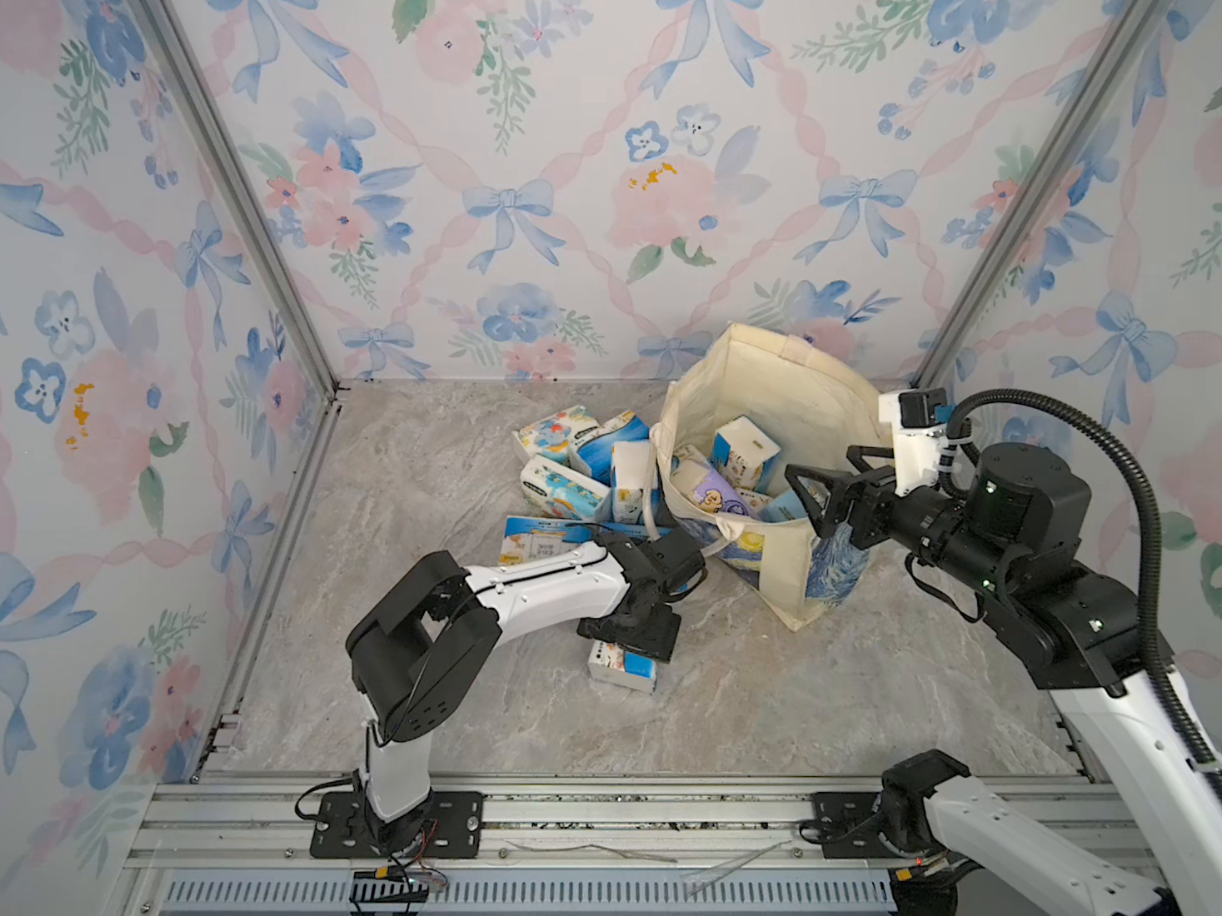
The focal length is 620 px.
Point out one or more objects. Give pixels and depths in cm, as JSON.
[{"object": "purple tissue pack", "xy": [719, 495], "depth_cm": 81.9}, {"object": "blue white tissue pack", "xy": [739, 449], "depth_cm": 97.7}]
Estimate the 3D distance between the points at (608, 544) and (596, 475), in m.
0.361
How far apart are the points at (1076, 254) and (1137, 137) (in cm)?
15.5
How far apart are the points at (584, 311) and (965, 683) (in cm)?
84.0
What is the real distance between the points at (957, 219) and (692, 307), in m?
0.444
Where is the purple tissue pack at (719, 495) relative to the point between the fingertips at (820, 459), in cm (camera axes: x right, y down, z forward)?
-6.9, 5.0, 17.3
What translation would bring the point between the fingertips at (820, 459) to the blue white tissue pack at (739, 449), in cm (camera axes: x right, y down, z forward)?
-0.5, -1.0, 33.1
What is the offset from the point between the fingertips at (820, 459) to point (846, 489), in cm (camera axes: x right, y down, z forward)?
-1.5, 2.4, -10.3
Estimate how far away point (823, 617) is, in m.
0.932
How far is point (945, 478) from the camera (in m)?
0.535
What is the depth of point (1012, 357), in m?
1.035
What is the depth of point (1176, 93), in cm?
74.6
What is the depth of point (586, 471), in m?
1.003
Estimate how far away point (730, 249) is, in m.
1.053
